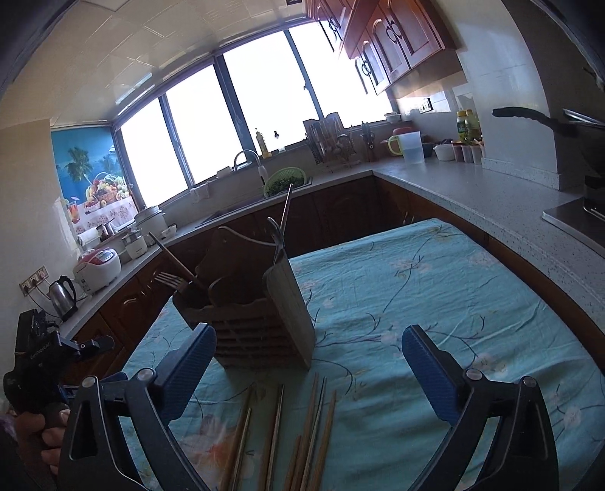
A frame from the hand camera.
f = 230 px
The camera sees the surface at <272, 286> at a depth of 22.9 cm.
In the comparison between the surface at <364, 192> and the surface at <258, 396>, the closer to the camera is the surface at <258, 396>.
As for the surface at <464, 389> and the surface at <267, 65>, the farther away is the surface at <267, 65>.
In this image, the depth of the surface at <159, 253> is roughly 134.6 cm.
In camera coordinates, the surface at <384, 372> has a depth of 22.9 cm.
